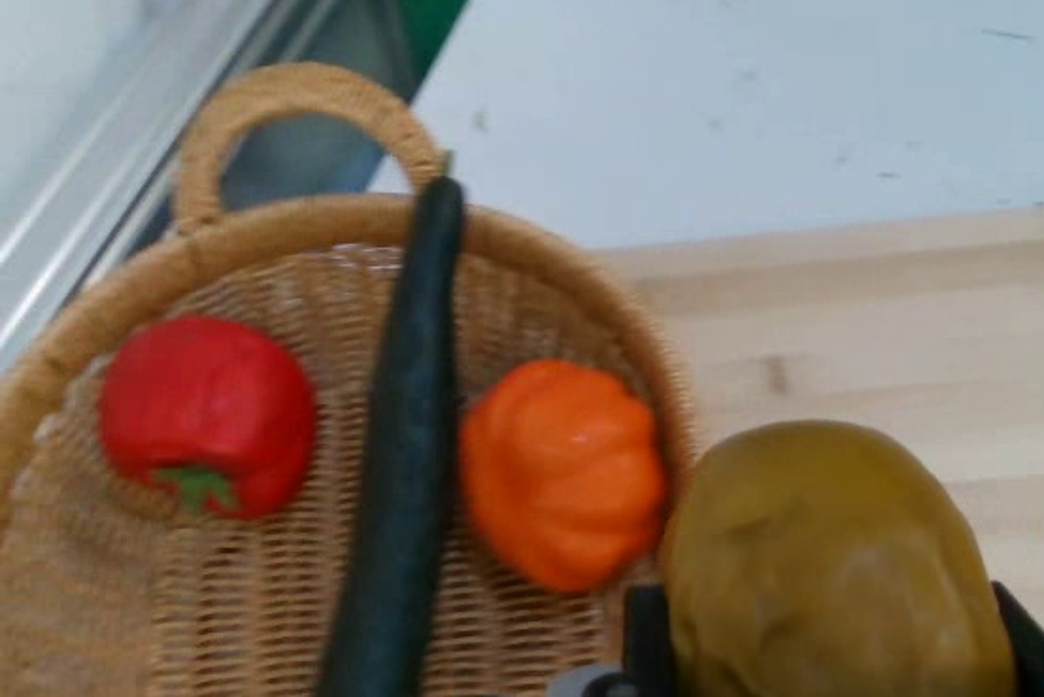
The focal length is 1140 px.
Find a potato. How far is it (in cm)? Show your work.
Pixel: (831, 616)
Edges: (672, 640), (997, 610)
Size in pixels = √((997 − 672)² + (640 − 610)²) = 326 px
Actual size ≈ 4.5 cm
Depth = focal length × actual size / size in pixels = 1140 × 4.5 / 326 = 15.7 cm
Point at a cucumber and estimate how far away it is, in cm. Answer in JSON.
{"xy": [387, 539], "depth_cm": 37.8}
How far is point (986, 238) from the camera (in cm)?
51.6
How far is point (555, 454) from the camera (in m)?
0.377
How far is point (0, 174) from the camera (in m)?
0.615
